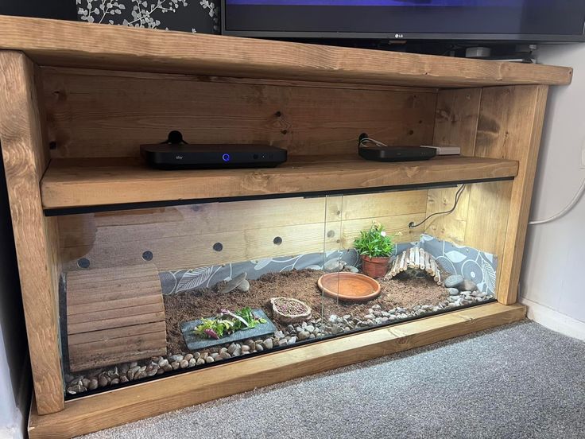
camera proximity the black set-top box at 211,156 vs the terracotta water dish ... The black set-top box.
camera proximity the reptile tank vs the wooden shelf at 247,184 ... The wooden shelf.
the wooden shelf at 247,184 end-to-end length ... 1.12 m.
object length the reptile tank ... 1.18 m.
